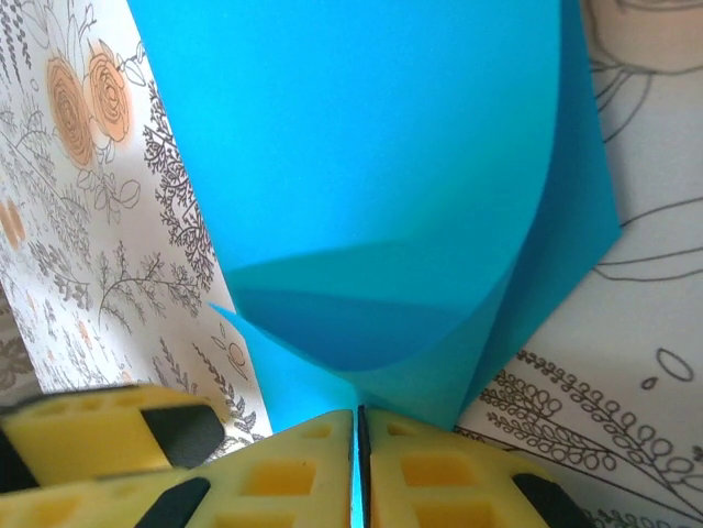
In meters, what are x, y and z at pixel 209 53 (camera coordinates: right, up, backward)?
(-0.031, 0.044, -0.090)

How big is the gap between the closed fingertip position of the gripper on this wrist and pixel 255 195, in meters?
0.055

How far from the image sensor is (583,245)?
0.053 meters

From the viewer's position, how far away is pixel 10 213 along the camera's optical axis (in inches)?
11.65

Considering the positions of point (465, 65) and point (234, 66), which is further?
point (234, 66)

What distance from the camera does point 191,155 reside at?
0.107m

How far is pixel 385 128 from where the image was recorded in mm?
66

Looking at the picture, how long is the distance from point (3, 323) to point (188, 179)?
55.5 cm

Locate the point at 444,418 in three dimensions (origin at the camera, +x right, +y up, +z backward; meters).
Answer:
(0.016, -0.028, -0.077)

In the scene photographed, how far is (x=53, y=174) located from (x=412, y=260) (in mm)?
203

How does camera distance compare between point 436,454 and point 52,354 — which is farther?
point 52,354

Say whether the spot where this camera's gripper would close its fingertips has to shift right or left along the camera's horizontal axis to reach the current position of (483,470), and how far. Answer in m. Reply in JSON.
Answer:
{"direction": "right", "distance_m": 0.018}

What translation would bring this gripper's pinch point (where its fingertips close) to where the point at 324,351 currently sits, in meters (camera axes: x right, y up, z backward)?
(-0.008, 0.017, 0.000)

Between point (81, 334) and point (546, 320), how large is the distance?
279mm

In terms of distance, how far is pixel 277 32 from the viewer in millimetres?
75

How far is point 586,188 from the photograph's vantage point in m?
0.051

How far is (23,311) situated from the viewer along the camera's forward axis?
1.272 ft

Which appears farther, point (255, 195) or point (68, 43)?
point (68, 43)

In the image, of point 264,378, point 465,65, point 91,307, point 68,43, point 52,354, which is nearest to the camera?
point 465,65

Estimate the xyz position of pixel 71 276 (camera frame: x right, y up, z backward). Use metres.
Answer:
(-0.155, -0.007, -0.233)

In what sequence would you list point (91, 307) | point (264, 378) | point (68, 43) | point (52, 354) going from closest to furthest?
1. point (264, 378)
2. point (68, 43)
3. point (91, 307)
4. point (52, 354)

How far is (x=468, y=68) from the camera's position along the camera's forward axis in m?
0.055

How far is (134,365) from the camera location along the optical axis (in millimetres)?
202

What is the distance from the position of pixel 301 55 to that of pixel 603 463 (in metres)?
0.079

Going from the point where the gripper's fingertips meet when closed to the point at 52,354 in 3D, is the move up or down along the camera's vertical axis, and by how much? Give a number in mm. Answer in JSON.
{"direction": "down", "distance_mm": 40}

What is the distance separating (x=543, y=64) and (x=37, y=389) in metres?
0.678

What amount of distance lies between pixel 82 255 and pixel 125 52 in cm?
12.4
